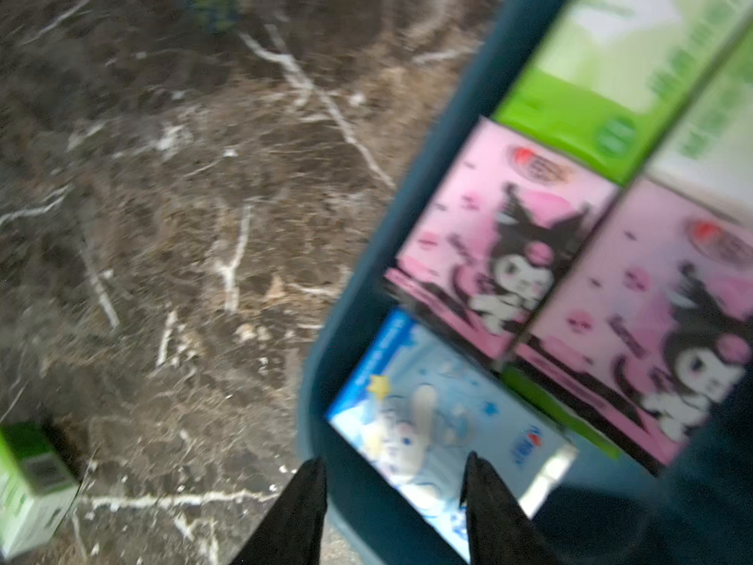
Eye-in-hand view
Which side of the gripper, right or left, faces away from the half-hidden pink pack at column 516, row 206 in the camera image?
Answer:
left
Would at least one of these be false in the camera view: 'the half-hidden pink pack is left of the gripper', 'the gripper is right of the half-hidden pink pack'?
Answer:
yes
